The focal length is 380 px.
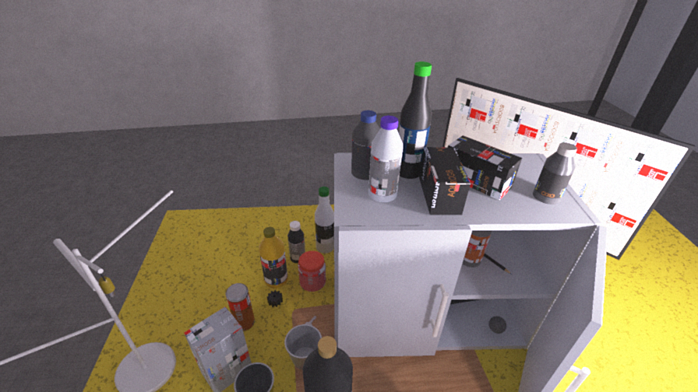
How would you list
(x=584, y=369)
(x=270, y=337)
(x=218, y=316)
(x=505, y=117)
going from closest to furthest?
(x=584, y=369), (x=218, y=316), (x=270, y=337), (x=505, y=117)

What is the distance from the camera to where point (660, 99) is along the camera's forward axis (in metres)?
2.079

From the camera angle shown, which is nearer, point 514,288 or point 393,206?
point 393,206

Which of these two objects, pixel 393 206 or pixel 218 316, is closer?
pixel 393 206

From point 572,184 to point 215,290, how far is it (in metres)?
1.058

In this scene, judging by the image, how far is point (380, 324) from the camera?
837mm

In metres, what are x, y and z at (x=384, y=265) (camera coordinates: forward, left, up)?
(0.718, -0.068, -0.133)

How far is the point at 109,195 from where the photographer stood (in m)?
2.478

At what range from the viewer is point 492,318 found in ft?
3.141

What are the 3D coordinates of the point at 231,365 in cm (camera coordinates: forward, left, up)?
(83.0, 25.9, -37.6)

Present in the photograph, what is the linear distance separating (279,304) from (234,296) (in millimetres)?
172

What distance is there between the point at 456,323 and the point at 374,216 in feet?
1.569

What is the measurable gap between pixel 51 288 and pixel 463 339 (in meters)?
2.004

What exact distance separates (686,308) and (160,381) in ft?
4.576

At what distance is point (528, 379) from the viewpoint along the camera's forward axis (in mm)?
794

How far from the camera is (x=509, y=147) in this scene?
1.140 m

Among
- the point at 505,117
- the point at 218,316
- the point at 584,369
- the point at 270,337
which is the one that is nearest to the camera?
the point at 584,369

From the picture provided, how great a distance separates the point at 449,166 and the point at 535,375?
45.2cm

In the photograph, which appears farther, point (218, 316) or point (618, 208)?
point (618, 208)

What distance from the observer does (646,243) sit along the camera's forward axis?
4.142ft

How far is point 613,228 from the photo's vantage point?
3.418 ft

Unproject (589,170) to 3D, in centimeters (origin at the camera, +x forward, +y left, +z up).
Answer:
(101.7, -65.1, 6.9)

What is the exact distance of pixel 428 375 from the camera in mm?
888
